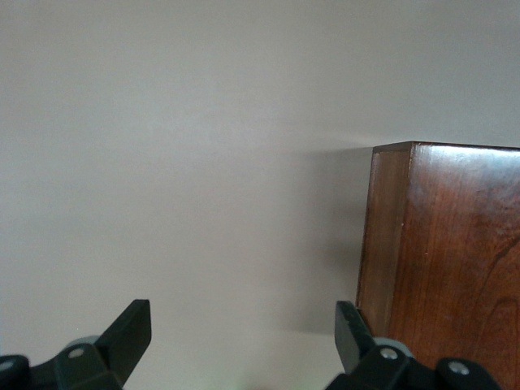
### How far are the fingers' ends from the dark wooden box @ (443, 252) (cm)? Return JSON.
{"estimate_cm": 37.1}

